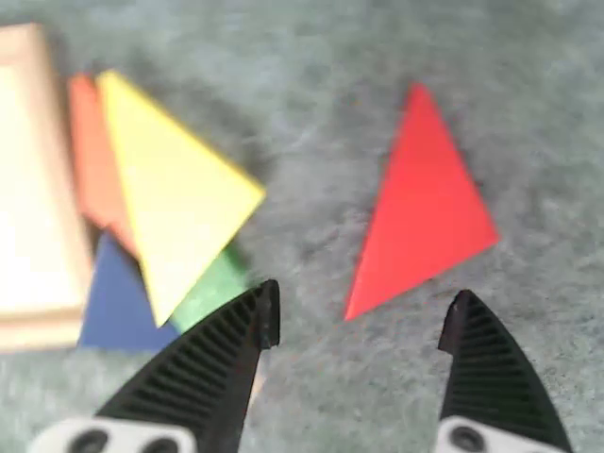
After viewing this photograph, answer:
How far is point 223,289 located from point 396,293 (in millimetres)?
72

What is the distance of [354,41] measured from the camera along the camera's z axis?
15.4 cm

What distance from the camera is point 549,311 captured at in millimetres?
183

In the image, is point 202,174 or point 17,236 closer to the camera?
point 202,174

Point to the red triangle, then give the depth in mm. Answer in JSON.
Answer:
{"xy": [425, 202], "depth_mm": 165}

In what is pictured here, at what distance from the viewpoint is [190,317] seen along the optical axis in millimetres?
180

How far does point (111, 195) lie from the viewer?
0.537 feet

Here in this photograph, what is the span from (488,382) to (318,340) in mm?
108

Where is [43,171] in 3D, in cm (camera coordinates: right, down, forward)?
(-10.7, -2.2, 17.1)

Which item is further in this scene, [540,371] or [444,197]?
[540,371]

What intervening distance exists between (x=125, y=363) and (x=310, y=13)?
0.169 m

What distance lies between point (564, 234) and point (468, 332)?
96 millimetres

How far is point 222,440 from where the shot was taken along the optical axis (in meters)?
0.082

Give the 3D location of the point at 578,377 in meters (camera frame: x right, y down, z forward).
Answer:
(0.120, 0.068, 0.192)

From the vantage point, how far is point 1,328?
0.184 m

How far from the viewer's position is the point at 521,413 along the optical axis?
8.0cm

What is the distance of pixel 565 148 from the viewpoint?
0.534 feet

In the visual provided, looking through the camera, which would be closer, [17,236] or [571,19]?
[571,19]
